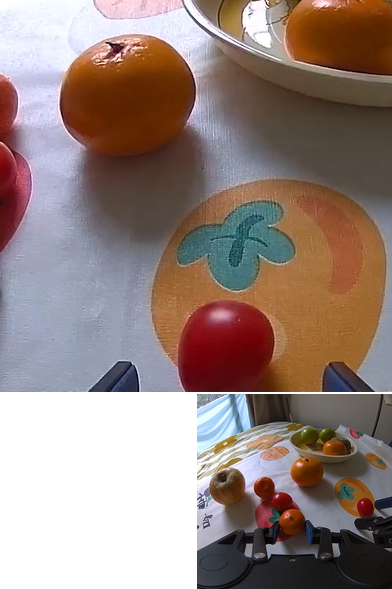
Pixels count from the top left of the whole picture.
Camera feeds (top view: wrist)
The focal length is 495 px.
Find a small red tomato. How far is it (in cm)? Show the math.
Pixel: (225, 353)
Endpoints: (179, 336), (265, 372)
Size in the image = sqrt((265 - 179)^2 + (372 - 336)^2) = 93 px
True size: about 2.9 cm
Distance from the camera = focal length * true size / size in the image = 495 * 2.9 / 93 = 15.4 cm
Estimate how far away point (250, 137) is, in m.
0.23
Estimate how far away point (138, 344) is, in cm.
17.6
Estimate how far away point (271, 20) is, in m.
0.27
